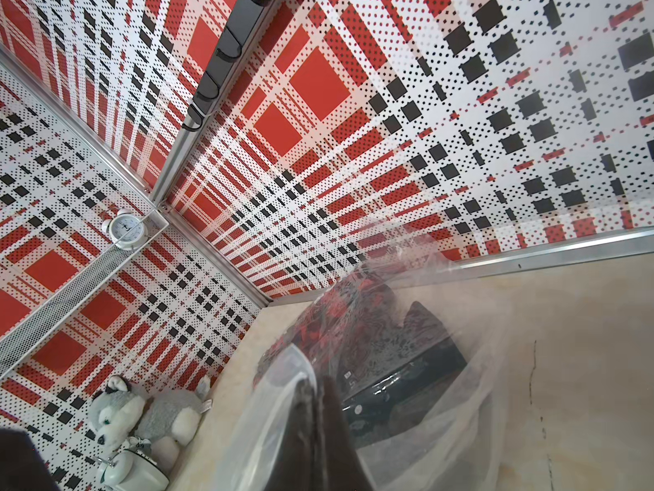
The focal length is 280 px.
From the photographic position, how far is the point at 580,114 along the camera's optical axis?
0.30 metres

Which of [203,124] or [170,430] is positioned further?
[170,430]

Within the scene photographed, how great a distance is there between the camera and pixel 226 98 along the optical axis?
1.542ft

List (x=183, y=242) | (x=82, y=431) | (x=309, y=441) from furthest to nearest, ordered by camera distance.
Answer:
(x=183, y=242) → (x=82, y=431) → (x=309, y=441)

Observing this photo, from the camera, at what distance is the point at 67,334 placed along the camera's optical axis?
2.085 ft

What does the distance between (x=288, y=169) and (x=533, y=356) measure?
1.445ft

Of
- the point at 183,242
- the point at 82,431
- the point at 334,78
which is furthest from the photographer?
the point at 183,242

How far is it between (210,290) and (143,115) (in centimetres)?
49.7

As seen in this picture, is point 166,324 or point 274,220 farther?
point 166,324

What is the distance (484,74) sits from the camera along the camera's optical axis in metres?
0.31

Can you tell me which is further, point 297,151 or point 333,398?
point 297,151

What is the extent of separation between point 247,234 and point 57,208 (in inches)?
18.28

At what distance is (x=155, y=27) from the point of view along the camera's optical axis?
0.43 m

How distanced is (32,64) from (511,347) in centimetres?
111.1

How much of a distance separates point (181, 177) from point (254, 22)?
0.47 meters

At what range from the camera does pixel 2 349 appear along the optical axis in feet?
1.79

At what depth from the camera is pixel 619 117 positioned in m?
0.29

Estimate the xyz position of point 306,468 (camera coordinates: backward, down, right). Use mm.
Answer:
(-63, 47, -5)

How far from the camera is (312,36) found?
1.152 ft

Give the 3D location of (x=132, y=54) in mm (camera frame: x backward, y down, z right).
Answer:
(-487, -326, -357)

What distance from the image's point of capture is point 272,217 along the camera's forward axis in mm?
654

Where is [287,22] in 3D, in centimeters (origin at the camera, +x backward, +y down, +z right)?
(-35.1, -26.6, -5.1)

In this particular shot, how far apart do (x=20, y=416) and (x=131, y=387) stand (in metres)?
0.21
